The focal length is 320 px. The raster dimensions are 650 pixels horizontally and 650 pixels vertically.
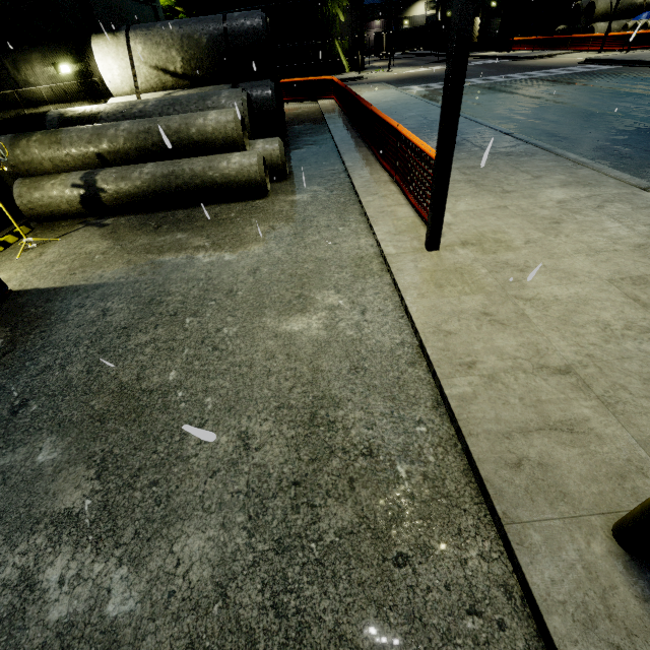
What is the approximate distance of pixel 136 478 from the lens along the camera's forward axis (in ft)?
9.15

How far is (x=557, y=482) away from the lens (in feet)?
7.64

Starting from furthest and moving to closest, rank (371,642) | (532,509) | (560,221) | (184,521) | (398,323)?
(560,221) → (398,323) → (184,521) → (532,509) → (371,642)

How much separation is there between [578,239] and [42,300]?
8.35 metres

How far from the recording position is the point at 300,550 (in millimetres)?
2281

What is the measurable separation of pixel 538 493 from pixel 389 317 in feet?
7.62

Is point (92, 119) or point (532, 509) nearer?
point (532, 509)

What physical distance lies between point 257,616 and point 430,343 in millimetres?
2677

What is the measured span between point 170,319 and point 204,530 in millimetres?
2892

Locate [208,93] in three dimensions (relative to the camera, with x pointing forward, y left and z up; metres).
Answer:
(9.02, 3.23, 6.42)

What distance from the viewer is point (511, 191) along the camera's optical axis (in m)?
6.45

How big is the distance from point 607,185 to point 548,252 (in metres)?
3.21

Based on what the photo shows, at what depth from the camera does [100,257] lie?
20.3 ft

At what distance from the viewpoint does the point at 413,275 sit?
14.8ft

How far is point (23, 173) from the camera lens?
7.62 metres

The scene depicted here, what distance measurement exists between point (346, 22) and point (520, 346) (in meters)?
44.3

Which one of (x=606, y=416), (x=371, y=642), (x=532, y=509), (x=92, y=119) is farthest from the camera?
(x=92, y=119)

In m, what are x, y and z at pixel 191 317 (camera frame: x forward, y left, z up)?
(4.48, 1.84, 0.10)

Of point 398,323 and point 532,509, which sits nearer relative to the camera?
point 532,509

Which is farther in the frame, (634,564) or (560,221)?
(560,221)

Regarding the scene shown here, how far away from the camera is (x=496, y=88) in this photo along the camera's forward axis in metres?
18.8

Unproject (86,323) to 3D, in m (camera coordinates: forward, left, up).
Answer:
(4.59, 3.36, 0.02)

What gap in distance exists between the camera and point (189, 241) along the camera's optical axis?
638 cm
